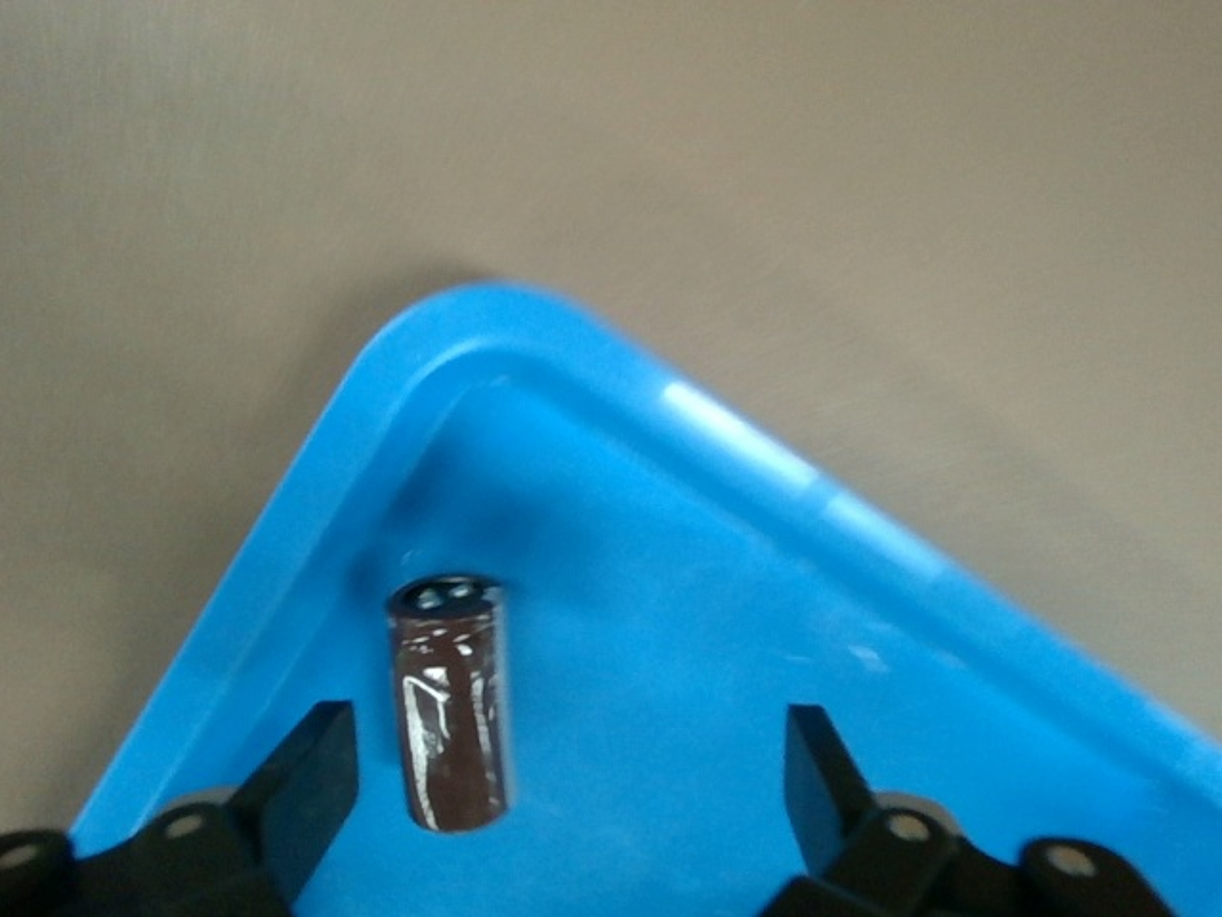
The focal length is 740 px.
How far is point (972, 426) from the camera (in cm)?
21.7
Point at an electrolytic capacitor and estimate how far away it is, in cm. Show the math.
Location: (453, 705)
Opposite edges: (443, 578), (456, 832)
Size in pixels = √((456 - 443)² + (832 - 578)²) = 254 px
Actual size ≈ 6.0 cm
Depth = focal length × actual size / size in pixels = 740 × 6.0 / 254 = 17.5 cm
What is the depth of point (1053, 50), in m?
0.196
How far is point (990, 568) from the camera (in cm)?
22.9
